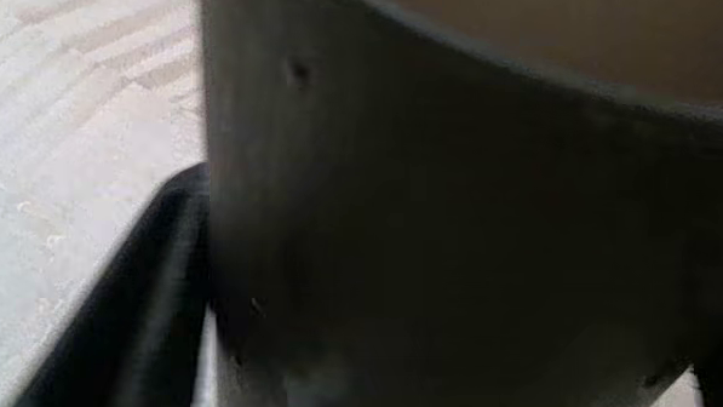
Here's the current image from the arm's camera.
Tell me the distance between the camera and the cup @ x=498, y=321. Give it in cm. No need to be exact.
7
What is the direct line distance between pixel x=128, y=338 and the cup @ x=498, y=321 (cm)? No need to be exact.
4
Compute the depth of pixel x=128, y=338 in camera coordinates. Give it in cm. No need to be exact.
9
